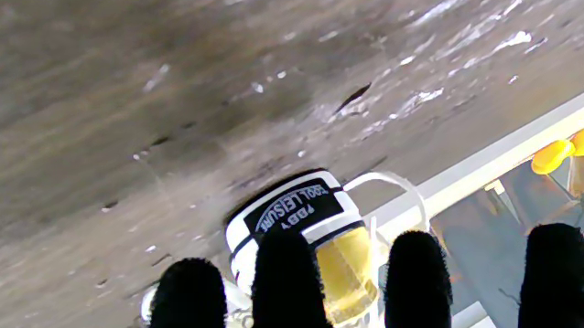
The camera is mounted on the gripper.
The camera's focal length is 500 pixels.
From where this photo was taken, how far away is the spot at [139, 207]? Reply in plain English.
Roughly 16.8 cm from the viewpoint.
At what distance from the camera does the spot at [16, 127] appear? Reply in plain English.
Estimated at 9.8 cm.
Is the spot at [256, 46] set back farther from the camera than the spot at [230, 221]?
no
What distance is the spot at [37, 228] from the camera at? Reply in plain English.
The depth is 14.3 cm.
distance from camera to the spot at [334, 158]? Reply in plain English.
About 24.2 cm from the camera.
